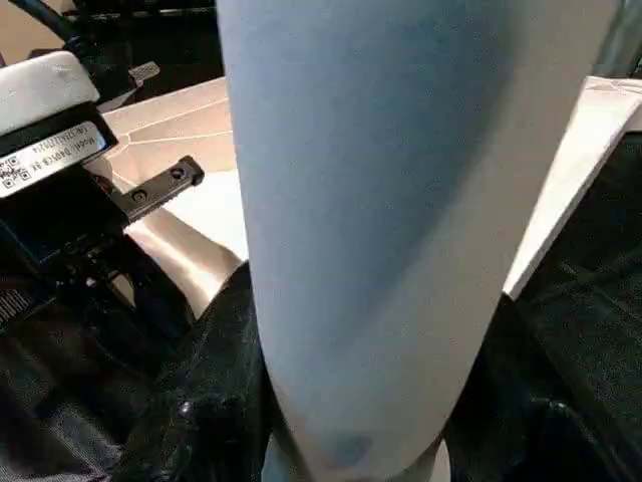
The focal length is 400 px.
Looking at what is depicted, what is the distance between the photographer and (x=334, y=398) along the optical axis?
67 millimetres

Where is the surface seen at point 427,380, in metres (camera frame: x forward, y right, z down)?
(0.066, 0.018, 0.023)

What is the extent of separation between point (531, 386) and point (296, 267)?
4.1 cm

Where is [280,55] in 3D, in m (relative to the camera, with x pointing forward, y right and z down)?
(0.044, -0.004, -0.021)

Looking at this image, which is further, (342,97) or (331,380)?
(331,380)

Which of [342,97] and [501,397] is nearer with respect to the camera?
[342,97]

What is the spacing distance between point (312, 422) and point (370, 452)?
1.2 cm

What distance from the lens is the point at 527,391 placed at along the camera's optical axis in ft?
0.202

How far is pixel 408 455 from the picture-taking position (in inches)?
2.98

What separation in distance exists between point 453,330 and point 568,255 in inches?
10.62

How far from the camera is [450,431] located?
0.080 m

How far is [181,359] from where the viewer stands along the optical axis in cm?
6.5

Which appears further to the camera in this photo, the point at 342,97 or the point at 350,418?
the point at 350,418

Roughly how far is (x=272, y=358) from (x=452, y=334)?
3.0 centimetres

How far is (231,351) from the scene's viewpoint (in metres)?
0.066

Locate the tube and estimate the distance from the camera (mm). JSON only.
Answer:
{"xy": [400, 220], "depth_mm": 50}

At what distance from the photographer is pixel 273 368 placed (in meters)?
0.070

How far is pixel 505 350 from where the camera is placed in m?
0.069
